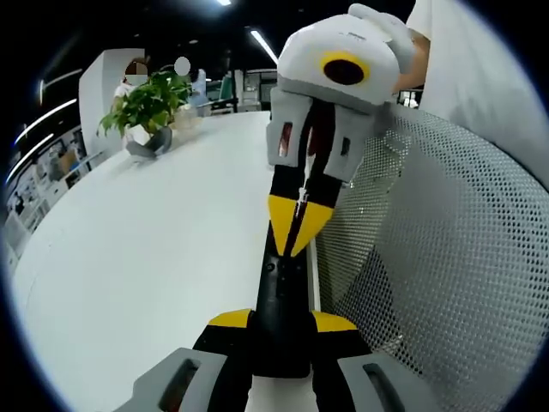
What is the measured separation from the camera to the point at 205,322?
11.5 cm

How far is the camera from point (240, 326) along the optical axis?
8.1 cm

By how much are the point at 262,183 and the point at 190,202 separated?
114 mm

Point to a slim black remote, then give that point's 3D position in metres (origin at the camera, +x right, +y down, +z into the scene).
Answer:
(279, 292), at (-0.004, 0.051, 0.122)

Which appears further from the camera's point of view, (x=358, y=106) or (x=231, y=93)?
(x=231, y=93)

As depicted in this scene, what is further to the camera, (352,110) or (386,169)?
(386,169)

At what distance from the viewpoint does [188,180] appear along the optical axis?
0.295m

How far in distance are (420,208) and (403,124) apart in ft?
0.332

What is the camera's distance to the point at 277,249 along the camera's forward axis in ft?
0.454

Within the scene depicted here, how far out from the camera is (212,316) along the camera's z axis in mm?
119

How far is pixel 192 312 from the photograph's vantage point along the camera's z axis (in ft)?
0.392

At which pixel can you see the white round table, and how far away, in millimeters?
(154, 257), 159 millimeters

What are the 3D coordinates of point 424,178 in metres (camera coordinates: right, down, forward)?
(0.126, -0.038, 0.124)

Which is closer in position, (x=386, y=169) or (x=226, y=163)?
(x=386, y=169)

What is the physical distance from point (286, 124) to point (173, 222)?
0.184m

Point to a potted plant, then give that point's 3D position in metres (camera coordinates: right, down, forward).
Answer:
(147,107), at (-0.448, -0.371, 0.380)

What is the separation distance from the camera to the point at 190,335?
0.342 ft

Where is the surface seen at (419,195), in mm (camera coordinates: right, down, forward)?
(119, -22, 126)

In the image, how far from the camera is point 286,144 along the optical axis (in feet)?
0.398

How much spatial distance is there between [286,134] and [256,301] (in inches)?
4.77
